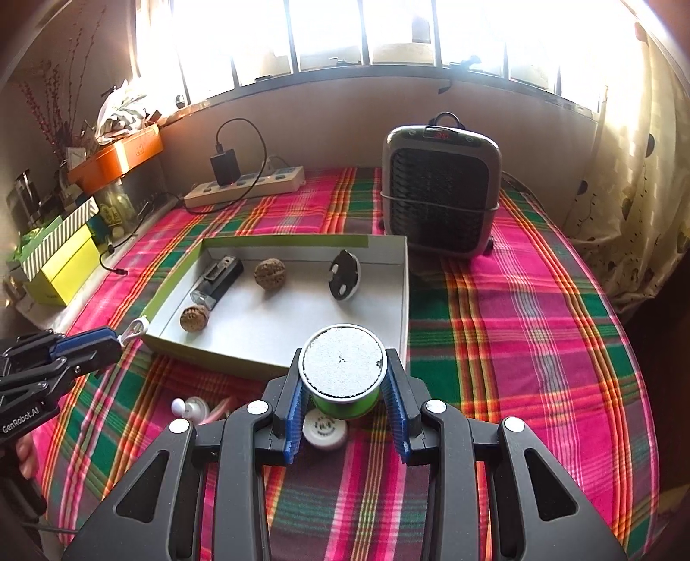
1. If a short strip of tape had to go all the way around its width, which is it more likely to reach around, the grey heater or the grey lid?
The grey lid
2. If this photo were rotated 180 degrees, which side of the grey heater would the white knob be on: left or right?
Right
3. If I put my fingers on the left side of the black charger, from the camera's view, are they between the black charger and the grey heater?
No
4. Which direction, right or left, would you tug the checked cloth near (x=517, y=345) to get it farther from the middle of the image?
Right
5. If the left arm grips the grey heater across its width and the right arm grips the grey lid the same way, which arm's gripper is open wider, left arm or right arm?
Left arm
6. If the grey lid is towed to the right on screen, is it being pulled toward the white knob?
No
